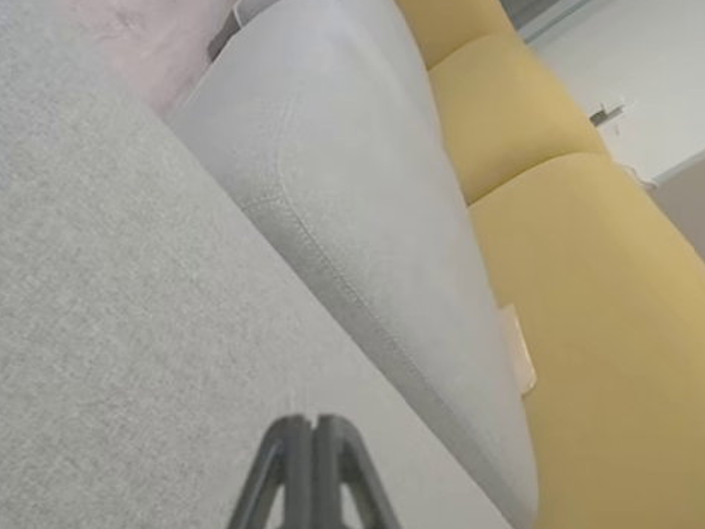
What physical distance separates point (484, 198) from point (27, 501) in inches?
65.32

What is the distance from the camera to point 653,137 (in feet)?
7.234

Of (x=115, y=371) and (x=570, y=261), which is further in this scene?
(x=570, y=261)

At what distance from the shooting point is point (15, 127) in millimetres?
278

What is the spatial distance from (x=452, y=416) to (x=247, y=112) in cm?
39.6

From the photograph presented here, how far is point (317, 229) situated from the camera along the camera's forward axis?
683mm

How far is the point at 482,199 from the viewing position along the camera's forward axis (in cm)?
177.8

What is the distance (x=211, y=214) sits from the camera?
15.64 inches

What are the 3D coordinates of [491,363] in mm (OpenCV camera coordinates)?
(173, 125, 923)

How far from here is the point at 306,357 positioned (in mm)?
386

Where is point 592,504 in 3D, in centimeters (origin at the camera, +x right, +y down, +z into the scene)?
(29.8, 29.7, 89.7)

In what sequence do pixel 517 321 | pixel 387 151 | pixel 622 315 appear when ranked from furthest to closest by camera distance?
pixel 517 321 → pixel 622 315 → pixel 387 151

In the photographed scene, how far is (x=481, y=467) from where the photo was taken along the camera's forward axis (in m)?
0.790

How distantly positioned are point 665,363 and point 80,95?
90.7 cm

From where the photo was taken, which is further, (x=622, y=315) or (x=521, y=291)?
(x=521, y=291)

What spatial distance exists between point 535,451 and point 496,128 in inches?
45.22

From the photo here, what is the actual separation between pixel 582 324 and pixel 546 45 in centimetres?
243.3

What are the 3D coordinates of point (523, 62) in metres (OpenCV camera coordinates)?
(0.513, -0.602, 2.371)

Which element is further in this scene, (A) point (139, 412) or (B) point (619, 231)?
(B) point (619, 231)

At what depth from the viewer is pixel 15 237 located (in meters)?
0.239

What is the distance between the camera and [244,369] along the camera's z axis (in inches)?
12.43

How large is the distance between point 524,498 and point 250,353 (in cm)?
61.6

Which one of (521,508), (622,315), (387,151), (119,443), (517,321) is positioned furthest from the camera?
(517,321)
